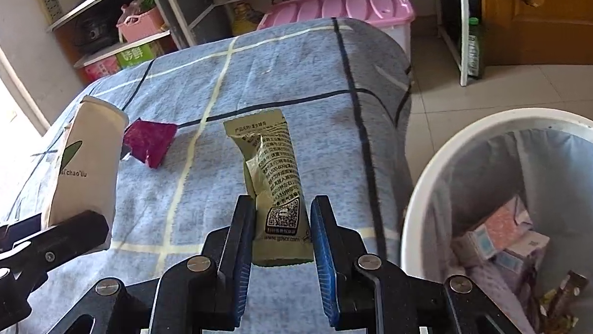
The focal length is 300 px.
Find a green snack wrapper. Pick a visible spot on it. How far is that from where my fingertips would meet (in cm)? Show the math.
Where the fingertips would meet: pixel (282, 214), depth ≈ 12.9 cm
Green snack wrapper: pixel (276, 183), depth ≈ 12.1 cm
Forward = object depth − fingertip depth = 12.1 − 12.9 = -0.8 cm
Right of the fingertips ≈ -0.2 cm
Down from the fingertips ≈ -1.5 cm
Total distance = √(forward² + right² + down²) = √((-0.8)² + (-0.2)² + (-1.5)²) = 1.7 cm
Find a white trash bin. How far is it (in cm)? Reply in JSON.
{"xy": [424, 193], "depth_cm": 17.9}
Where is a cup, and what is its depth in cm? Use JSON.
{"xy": [87, 163], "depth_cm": 13.4}
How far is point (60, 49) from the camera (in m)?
1.16
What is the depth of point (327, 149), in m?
0.23
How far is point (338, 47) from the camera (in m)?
0.36
